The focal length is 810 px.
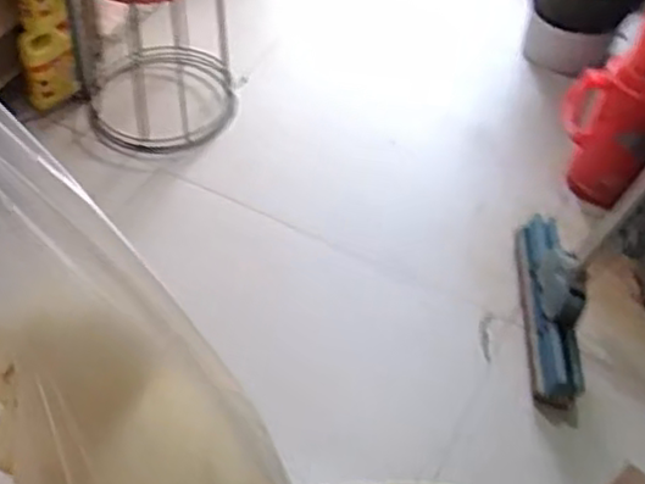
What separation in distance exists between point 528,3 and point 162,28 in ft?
2.903

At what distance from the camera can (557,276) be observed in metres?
1.517

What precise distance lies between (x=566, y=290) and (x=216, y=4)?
3.285 ft

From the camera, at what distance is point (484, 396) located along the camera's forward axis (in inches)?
61.34

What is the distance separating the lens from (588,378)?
4.985 feet

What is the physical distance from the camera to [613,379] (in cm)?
150.6

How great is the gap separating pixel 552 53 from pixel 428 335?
851mm

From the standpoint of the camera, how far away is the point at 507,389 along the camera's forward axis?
1542mm

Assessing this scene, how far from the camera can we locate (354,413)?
1.643 metres

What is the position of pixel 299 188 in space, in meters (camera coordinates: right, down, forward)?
(-0.064, -0.134, 2.022)

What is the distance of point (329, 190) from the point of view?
2.018 meters

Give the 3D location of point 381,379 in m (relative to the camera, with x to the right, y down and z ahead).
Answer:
(0.101, 0.260, 1.636)

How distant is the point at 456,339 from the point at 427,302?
85 mm

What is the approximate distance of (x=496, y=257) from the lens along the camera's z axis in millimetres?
1750

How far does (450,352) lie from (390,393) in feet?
0.453

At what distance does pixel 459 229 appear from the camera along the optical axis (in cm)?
194.3

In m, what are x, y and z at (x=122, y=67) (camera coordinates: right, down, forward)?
(-0.480, -0.419, 1.881)
